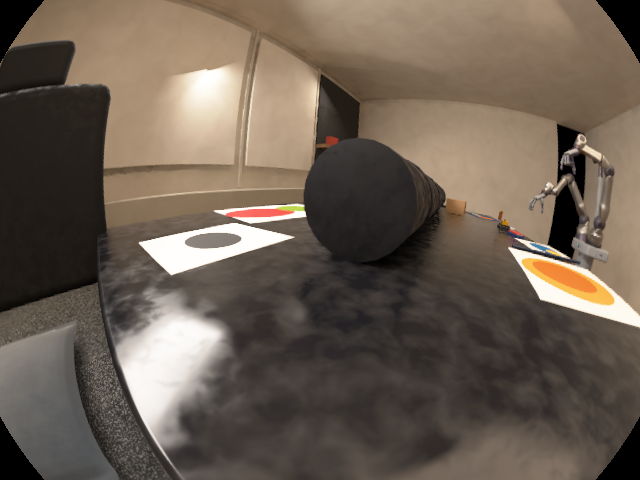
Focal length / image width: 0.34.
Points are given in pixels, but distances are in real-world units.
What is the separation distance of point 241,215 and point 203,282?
2.073 feet

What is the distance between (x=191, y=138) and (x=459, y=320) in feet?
7.659

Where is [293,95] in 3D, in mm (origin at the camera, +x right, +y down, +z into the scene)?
(-380, -2075, 2680)

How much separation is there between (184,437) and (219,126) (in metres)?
2.477

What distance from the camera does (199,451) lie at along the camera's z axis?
83 mm

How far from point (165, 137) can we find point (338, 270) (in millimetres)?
2051

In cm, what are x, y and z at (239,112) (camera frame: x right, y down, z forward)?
(-94.7, -150.0, 217.4)

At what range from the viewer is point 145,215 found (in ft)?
4.583

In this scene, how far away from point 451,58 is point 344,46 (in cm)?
157.1

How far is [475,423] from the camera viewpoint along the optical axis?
0.103 metres

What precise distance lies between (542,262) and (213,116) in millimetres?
2700

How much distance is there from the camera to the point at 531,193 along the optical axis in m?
2.875

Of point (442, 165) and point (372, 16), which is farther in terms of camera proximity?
point (442, 165)

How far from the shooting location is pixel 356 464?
89 millimetres

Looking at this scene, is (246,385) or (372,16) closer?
(246,385)

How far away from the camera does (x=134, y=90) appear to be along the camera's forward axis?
108.2cm

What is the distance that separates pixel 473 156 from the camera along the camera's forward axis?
3.468 m

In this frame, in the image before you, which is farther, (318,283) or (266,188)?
(266,188)

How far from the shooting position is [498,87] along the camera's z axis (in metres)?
2.194

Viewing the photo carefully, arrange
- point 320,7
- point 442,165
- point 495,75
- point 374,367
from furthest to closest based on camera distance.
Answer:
point 442,165
point 495,75
point 320,7
point 374,367

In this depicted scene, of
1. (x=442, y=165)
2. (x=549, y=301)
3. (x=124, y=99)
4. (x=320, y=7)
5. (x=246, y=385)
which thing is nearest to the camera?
(x=246, y=385)

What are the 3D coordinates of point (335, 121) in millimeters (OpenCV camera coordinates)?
(289, -2206, 3692)

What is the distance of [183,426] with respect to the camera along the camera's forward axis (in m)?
0.098
